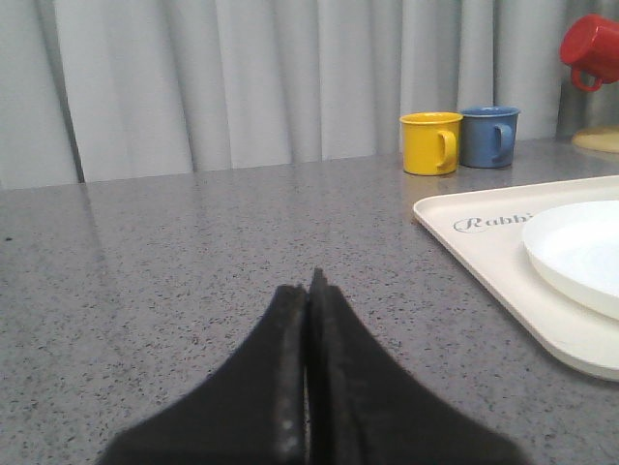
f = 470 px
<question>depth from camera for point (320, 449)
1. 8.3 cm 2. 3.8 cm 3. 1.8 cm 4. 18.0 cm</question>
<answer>1</answer>
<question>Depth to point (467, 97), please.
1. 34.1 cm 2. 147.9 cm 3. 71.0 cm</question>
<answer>3</answer>
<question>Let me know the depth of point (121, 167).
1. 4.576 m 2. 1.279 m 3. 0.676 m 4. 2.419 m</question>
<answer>3</answer>
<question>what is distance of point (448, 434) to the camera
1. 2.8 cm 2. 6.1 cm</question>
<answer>2</answer>
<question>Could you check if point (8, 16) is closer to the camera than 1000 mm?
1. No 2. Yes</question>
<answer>2</answer>
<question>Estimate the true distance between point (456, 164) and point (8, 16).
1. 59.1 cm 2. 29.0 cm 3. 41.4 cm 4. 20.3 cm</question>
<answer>1</answer>
